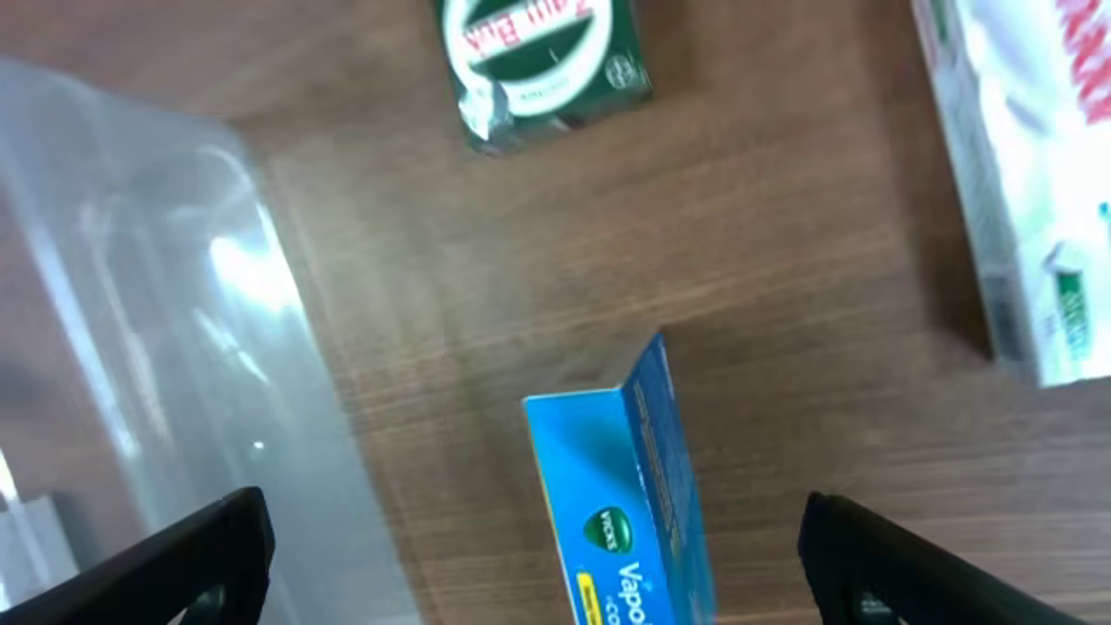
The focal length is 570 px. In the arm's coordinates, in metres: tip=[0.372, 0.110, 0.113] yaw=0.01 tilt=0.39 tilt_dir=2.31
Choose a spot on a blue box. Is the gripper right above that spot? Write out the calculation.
Blue box: pixel (603, 424)
Going straight down, the gripper lands at: (596, 434)
Gap right in the image ≈ 0.002 m
Gap up in the image ≈ 0.003 m
Image right, in the arm's axes = (cos(yaw), sin(yaw)) = (cos(0.01), sin(0.01)) = (1.000, 0.010)
Image up, in the arm's axes = (-sin(yaw), cos(yaw)) = (-0.010, 1.000)
Move = gap right × image right + gap up × image up = 0.002 × (1.000, 0.010) + 0.003 × (-0.010, 1.000) = (0.002, 0.003) m
New position = tip + move = (0.372, 0.110) + (0.002, 0.003) = (0.374, 0.113) m
Length of the move = √(0.002² + 0.003²) = 0.004 m
Lined up (within 0.02 m)? 0.004 < 0.02, so yes
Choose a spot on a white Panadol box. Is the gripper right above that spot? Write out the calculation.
White Panadol box: pixel (1016, 51)
Going straight down, the gripper lands at: (596, 434)
Gap right in the image ≈ 0.099 m
Gap up in the image ≈ 0.095 m
Image right, in the arm's axes = (cos(yaw), sin(yaw)) = (cos(0.01), sin(0.01)) = (1.000, 0.010)
Image up, in the arm's axes = (-sin(yaw), cos(yaw)) = (-0.010, 1.000)
Move = gap right × image right + gap up × image up = 0.099 × (1.000, 0.010) + 0.095 × (-0.010, 1.000) = (0.098, 0.096) m
New position = tip + move = (0.372, 0.110) + (0.098, 0.096) = (0.470, 0.206) m
Length of the move = √(0.098² + 0.096²) = 0.137 m
Lined up (within 0.02 m)? 0.137 ≥ 0.02, so no
